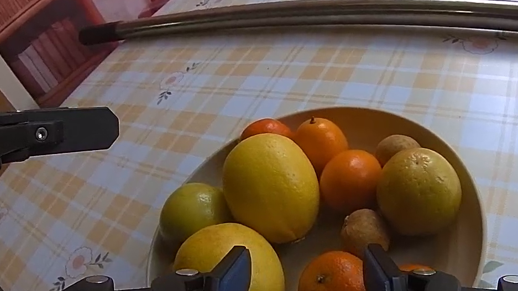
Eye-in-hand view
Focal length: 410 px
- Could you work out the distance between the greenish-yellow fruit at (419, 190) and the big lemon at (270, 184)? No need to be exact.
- 8 cm.
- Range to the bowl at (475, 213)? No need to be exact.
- 20 cm.
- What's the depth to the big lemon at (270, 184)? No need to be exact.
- 22 cm.
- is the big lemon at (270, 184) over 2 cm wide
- Yes.
